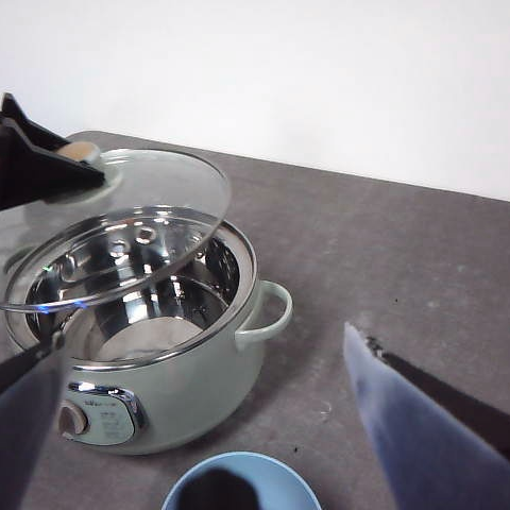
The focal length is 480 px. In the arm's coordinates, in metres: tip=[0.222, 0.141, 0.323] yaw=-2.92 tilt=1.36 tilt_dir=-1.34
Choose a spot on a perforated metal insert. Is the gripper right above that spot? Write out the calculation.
Perforated metal insert: at (143, 256)
Spot straight below the gripper: below the image
Gap right in the image ≈ -0.077 m
Gap up in the image ≈ 0.316 m
Image right, in the arm's axes = (cos(yaw), sin(yaw)) = (cos(-2.92), sin(-2.92)) = (-0.976, -0.220)
Image up, in the arm's axes = (-sin(yaw), cos(yaw)) = (0.220, -0.976)
Move = gap right × image right + gap up × image up = -0.077 × (-0.976, -0.220) + 0.316 × (0.220, -0.976) = (0.145, -0.291) m
Target = tip + move = (0.222, 0.141) + (0.145, -0.291) = (0.367, -0.150) m
Length of the move = √(0.145² + (-0.291)²) = 0.325 m
Lined up (within 0.02 m)? 0.325 ≥ 0.02, so no
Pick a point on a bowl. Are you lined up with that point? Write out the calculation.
Bowl: at (287, 488)
Spot straight below the gripper: below the image
Gap right in the image ≈ 0.049 m
Gap up in the image ≈ 0.114 m
Image right, in the arm's axes = (cos(yaw), sin(yaw)) = (cos(-2.92), sin(-2.92)) = (-0.976, -0.220)
Image up, in the arm's axes = (-sin(yaw), cos(yaw)) = (0.220, -0.976)
Move = gap right × image right + gap up × image up = 0.049 × (-0.976, -0.220) + 0.114 × (0.220, -0.976) = (-0.023, -0.122) m
Target = tip + move = (0.222, 0.141) + (-0.023, -0.122) = (0.199, 0.019) m
Length of the move = √((-0.023)² + (-0.122)²) = 0.124 m
Lined up (within 0.02 m)? 0.124 ≥ 0.02, so no
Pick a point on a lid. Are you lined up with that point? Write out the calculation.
Lid: at (90, 227)
Spot straight below the gripper: below the image
Gap right in the image ≈ -0.127 m
Gap up in the image ≈ 0.322 m
Image right, in the arm's axes = (cos(yaw), sin(yaw)) = (cos(-2.92), sin(-2.92)) = (-0.976, -0.220)
Image up, in the arm's axes = (-sin(yaw), cos(yaw)) = (0.220, -0.976)
Move = gap right × image right + gap up × image up = -0.127 × (-0.976, -0.220) + 0.322 × (0.220, -0.976) = (0.195, -0.286) m
Target = tip + move = (0.222, 0.141) + (0.195, -0.286) = (0.417, -0.145) m
Length of the move = √(0.195² + (-0.286)²) = 0.346 m
Lined up (within 0.02 m)? 0.346 ≥ 0.02, so no
